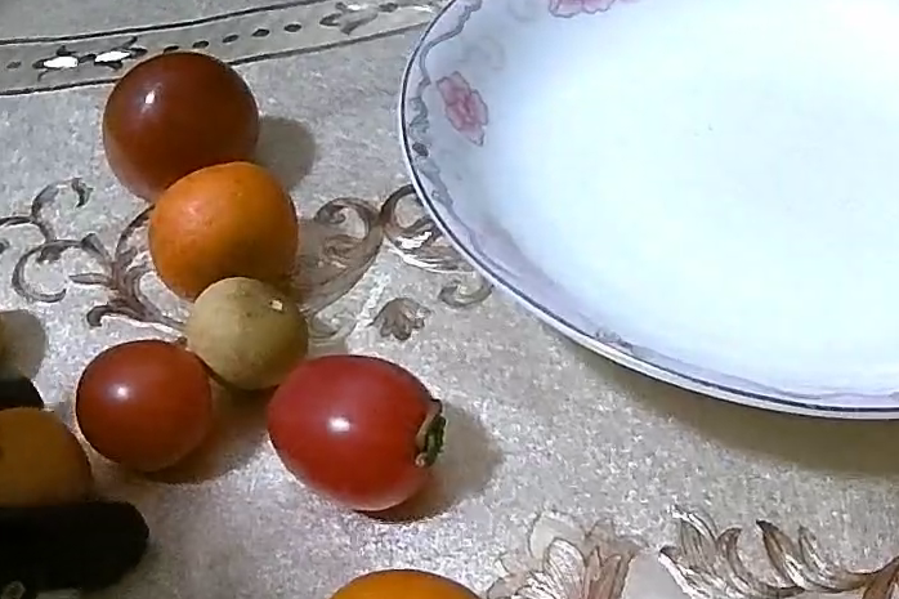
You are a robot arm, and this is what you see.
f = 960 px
Query: If the red tomato near (356,425) were pulled directly toward the dark red round fruit near (177,117), would it move to the left or right in the image?
Result: left
Query: Would sliding the red tomato near (356,425) leftward in the image start closing the horizontal gap to the dark red round fruit near (177,117)?
Result: yes
